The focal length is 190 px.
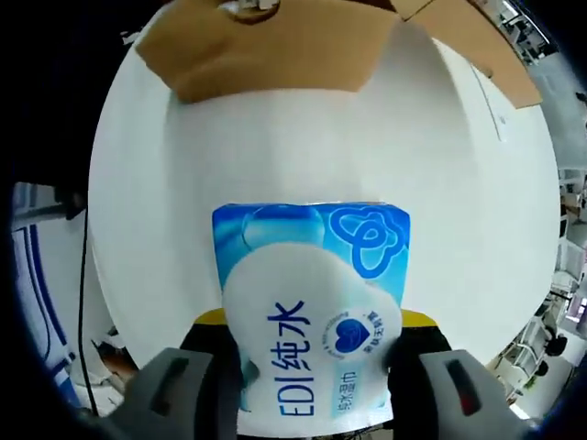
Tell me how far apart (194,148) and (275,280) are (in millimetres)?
135

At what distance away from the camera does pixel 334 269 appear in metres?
0.068

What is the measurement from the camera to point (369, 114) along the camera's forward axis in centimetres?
13.9

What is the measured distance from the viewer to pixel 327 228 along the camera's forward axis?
7.5 centimetres

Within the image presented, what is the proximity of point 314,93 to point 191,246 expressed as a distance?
16.3 centimetres

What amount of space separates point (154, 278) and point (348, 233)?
0.597 ft

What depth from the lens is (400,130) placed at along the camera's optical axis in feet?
0.465

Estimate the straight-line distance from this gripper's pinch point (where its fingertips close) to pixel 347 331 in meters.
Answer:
0.064

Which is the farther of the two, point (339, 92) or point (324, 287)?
point (339, 92)

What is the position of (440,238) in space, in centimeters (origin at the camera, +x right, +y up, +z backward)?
(12.7, -1.4, -15.1)

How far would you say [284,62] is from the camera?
97 mm

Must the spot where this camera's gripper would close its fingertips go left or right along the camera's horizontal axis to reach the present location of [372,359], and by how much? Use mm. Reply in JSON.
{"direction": "right", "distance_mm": 18}

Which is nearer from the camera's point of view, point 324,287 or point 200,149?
point 324,287

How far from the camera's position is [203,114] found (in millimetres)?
131

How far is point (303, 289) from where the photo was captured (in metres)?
0.066

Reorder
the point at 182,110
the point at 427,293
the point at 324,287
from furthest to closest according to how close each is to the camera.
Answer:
1. the point at 427,293
2. the point at 182,110
3. the point at 324,287

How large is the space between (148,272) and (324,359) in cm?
17.8

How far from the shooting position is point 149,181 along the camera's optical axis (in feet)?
0.435

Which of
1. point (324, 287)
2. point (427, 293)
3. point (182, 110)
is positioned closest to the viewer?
point (324, 287)

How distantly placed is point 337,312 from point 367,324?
0.047ft

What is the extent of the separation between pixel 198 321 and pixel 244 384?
0.129 feet

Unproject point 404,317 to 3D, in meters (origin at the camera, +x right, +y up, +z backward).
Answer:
(0.052, -0.050, -0.085)

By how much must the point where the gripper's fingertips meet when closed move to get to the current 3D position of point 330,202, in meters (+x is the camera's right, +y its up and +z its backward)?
(0.007, 0.071, -0.015)

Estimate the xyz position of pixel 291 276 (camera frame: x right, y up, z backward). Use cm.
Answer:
(-0.5, -1.9, -6.6)

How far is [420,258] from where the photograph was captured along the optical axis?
15.1 centimetres

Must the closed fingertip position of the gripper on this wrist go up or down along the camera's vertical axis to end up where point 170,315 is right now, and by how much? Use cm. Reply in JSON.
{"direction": "down", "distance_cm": 3.7}
